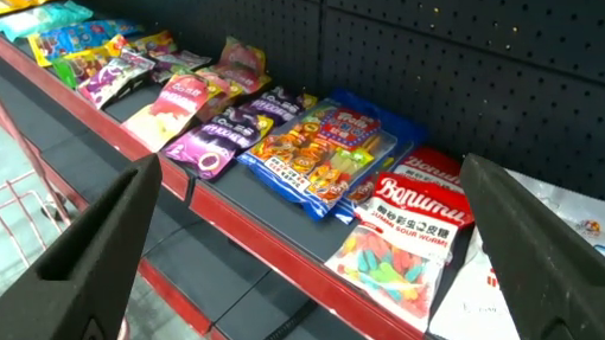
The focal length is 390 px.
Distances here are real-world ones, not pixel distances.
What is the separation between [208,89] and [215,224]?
25.8 centimetres

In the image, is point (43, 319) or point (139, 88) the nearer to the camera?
point (43, 319)

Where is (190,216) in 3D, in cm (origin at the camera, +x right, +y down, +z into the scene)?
(-29.7, 12.4, 103.1)

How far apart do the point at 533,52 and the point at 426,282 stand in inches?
11.97

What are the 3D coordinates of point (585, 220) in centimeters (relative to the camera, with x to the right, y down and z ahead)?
(32.2, 5.9, 46.7)

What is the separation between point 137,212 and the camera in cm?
10.4

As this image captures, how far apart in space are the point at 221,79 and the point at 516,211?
0.691 meters

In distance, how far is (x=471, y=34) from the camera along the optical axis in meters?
0.522

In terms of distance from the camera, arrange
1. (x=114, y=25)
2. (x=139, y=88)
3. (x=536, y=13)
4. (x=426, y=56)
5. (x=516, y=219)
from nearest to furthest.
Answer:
1. (x=516, y=219)
2. (x=536, y=13)
3. (x=426, y=56)
4. (x=139, y=88)
5. (x=114, y=25)

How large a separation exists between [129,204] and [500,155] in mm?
583

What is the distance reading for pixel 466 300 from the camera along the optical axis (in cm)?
42.3

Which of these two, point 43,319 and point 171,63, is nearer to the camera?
point 43,319

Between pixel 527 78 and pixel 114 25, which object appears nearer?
pixel 527 78

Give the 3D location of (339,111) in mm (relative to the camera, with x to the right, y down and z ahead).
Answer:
(60, -92, 637)

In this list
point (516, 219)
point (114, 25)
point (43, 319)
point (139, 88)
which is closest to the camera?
point (43, 319)

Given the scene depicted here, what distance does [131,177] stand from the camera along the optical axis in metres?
0.109

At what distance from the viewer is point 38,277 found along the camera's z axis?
7.5 centimetres

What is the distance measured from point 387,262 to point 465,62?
0.292m

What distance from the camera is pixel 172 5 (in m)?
0.889

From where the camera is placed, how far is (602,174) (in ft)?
1.703

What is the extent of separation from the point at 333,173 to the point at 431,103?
0.196m

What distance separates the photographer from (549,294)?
86 millimetres

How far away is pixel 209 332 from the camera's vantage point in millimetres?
842
